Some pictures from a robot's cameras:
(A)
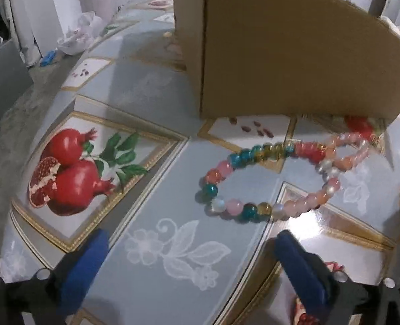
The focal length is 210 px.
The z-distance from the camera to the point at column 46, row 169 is 0.129 metres.
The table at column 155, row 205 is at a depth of 0.121 metres.
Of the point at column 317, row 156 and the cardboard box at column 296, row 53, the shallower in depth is the cardboard box at column 296, row 53.
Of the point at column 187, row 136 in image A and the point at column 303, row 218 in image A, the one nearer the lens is the point at column 303, row 218 in image A.
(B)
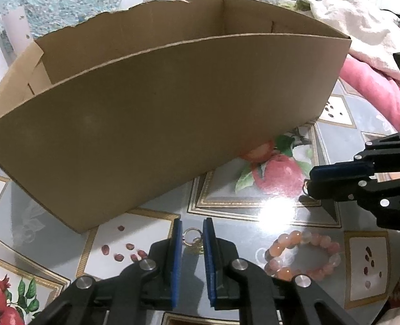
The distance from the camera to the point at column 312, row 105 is 0.186 metres.
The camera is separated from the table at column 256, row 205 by 0.152 metres.
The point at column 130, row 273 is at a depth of 0.065 metres.
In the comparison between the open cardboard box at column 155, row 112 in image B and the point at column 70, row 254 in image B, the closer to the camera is the open cardboard box at column 155, row 112 in image B.
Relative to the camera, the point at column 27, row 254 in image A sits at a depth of 0.094 metres.
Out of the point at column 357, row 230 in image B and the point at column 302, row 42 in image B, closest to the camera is the point at column 302, row 42 in image B.
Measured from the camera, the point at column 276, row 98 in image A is 0.147 metres away.
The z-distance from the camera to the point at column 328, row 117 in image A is 0.174 metres.
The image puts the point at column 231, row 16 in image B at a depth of 0.265 metres.
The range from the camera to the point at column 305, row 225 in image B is 0.141 metres.
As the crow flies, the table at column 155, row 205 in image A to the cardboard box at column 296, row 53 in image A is 0.134 metres.
